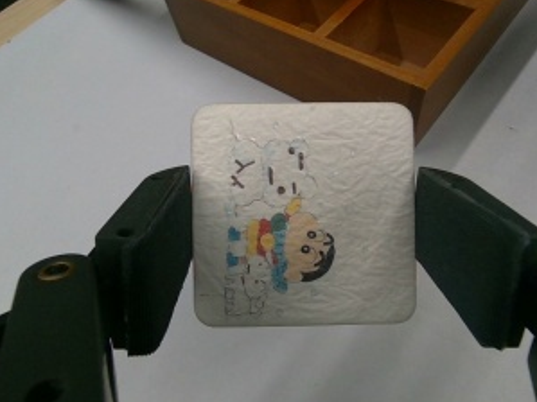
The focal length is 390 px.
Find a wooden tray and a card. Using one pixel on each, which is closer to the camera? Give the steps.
Wooden tray: at (343, 38), depth ≈ 21.8 cm
Card: at (302, 166), depth ≈ 9.1 cm
Comparison: 9.1 < 21.8
Closer: card
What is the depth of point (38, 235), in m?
0.22
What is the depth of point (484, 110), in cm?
22.9
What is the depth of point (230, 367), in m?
0.17
